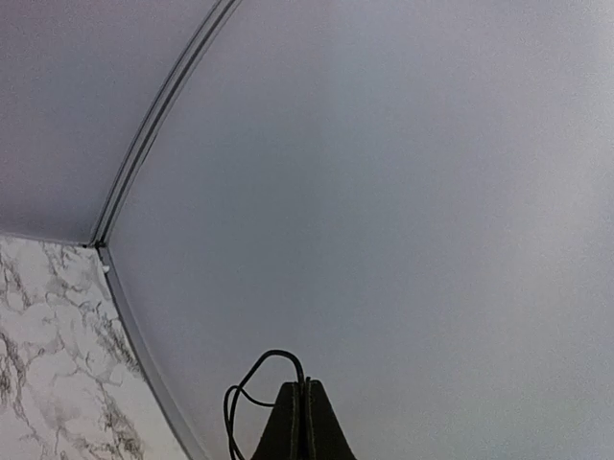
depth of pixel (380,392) 265 mm
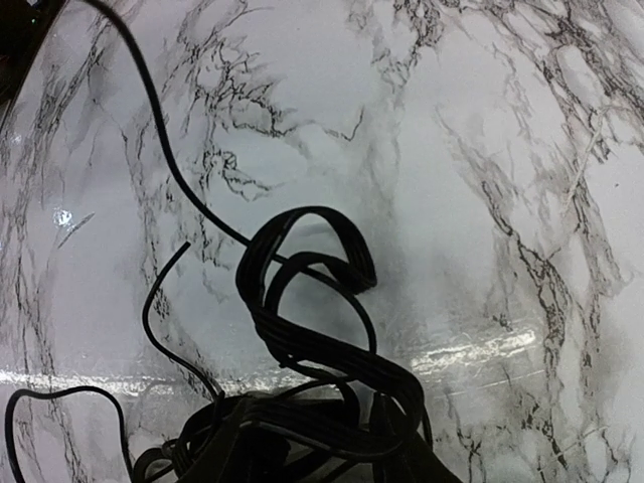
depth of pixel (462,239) 107 mm
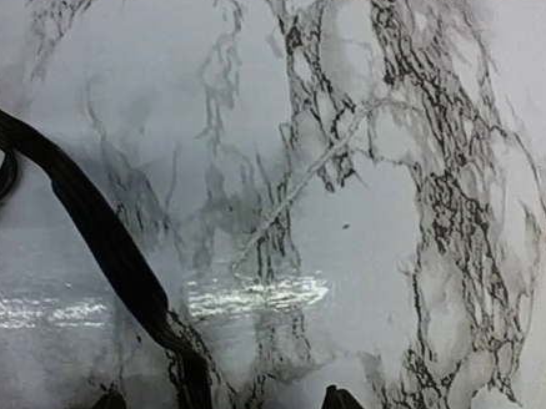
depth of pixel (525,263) 138 mm
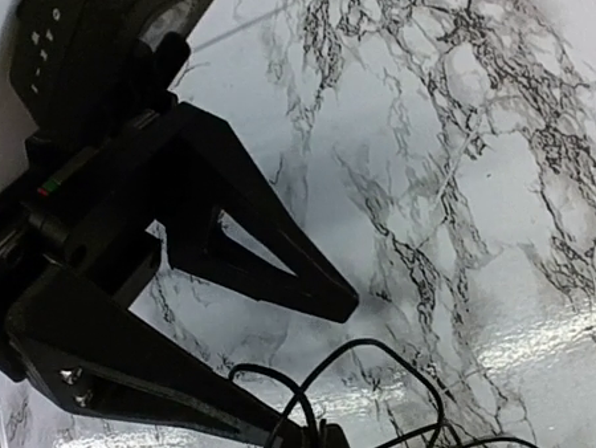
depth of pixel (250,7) 285 mm
